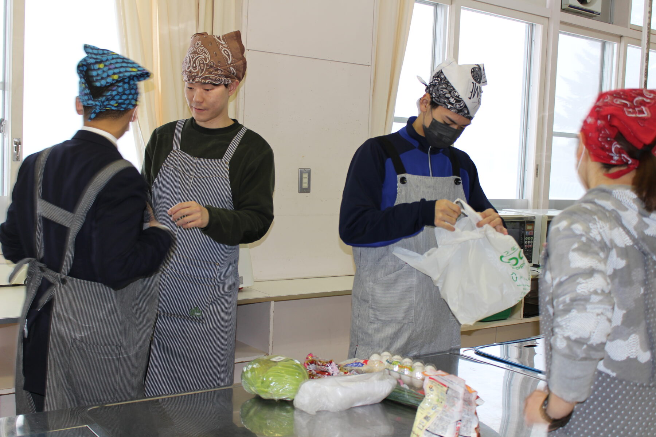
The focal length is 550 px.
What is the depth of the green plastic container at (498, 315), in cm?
312.5
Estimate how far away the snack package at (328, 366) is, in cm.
124.5
